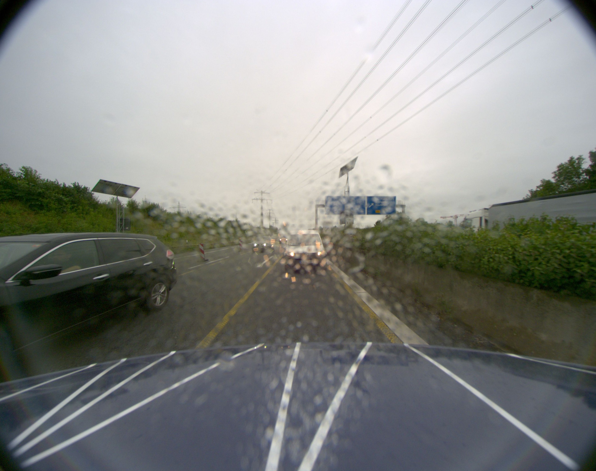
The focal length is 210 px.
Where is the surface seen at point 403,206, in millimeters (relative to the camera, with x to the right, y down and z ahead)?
(23806, -7231, 47743)

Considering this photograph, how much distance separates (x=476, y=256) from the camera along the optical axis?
3.34 meters

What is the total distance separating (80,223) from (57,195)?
3.06 metres

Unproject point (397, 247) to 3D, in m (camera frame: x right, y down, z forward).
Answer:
(2.62, 0.26, 5.59)

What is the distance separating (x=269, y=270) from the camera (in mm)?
10037

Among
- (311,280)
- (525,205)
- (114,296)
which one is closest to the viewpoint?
(114,296)

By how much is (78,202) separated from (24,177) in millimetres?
3714

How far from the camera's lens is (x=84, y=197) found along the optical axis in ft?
73.8

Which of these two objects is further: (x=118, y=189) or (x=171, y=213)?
(x=171, y=213)

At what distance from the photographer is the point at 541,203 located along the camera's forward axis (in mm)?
12869

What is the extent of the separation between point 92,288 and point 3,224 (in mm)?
20057

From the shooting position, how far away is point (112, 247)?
3.68 m

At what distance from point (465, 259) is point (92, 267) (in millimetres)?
6089

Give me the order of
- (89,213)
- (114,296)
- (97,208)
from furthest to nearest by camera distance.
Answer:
(97,208) → (89,213) → (114,296)

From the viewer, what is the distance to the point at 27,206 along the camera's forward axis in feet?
55.6

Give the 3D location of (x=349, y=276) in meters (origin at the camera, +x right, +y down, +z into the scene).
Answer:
(1.96, 1.51, 8.20)

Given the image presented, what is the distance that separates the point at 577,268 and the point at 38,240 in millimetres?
23738

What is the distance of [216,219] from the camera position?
58.3m

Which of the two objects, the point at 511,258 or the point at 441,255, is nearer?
the point at 511,258

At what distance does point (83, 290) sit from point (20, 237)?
17963 millimetres

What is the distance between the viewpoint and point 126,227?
17.6 metres

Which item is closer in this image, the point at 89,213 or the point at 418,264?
the point at 418,264

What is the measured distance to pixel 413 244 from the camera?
5.32 metres
